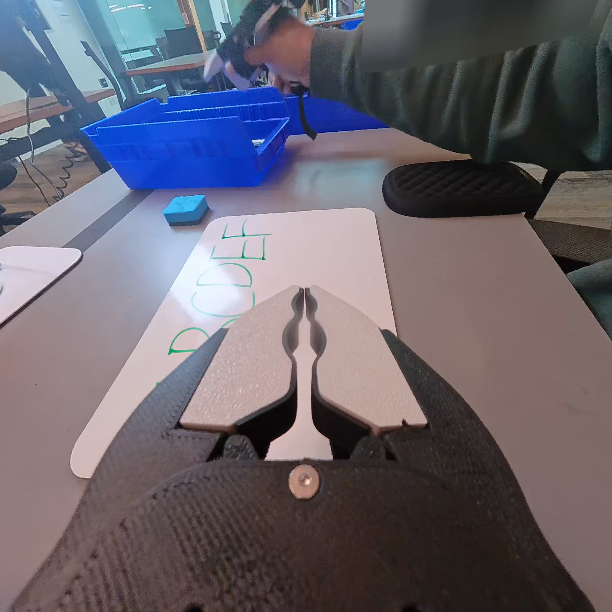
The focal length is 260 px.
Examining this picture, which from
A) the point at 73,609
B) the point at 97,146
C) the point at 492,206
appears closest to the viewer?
the point at 73,609

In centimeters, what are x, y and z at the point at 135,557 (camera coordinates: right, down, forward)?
(-2.7, 4.0, 4.1)

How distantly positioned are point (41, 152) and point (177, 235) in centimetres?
521.0

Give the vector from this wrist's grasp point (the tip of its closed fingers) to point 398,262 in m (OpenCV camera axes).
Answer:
(0.098, -0.037, 0.128)

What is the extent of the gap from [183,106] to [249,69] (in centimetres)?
26.5

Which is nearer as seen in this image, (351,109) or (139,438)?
(139,438)

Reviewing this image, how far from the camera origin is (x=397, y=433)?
63mm

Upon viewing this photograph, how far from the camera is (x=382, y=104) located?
34.3 centimetres

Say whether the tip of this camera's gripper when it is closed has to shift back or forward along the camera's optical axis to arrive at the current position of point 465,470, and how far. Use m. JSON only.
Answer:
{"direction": "back", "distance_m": 0.089}

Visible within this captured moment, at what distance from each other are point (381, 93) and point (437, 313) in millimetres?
305

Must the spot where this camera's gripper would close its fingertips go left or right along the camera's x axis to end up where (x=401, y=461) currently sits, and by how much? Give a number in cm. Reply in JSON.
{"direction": "right", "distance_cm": 2.1}

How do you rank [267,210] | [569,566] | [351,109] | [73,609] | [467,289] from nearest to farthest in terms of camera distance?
[73,609], [569,566], [467,289], [267,210], [351,109]

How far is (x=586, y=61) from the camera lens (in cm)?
23.7

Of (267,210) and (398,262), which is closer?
(398,262)

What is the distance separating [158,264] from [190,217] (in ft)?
0.30

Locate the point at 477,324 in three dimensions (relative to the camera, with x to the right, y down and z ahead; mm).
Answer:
(141, 16, 211)

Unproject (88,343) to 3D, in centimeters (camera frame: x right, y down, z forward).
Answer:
(-20.6, 3.6, 24.3)

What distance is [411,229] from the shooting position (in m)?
0.31

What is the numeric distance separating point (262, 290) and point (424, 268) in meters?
0.17

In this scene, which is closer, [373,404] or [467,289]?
[373,404]

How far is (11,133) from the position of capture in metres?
1.45

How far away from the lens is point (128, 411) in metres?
0.19

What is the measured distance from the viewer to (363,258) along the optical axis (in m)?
0.28

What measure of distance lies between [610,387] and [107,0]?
22.842 feet

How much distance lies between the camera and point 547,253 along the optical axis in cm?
25.8

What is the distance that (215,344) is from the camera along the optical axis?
88mm

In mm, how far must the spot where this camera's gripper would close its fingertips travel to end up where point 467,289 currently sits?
177
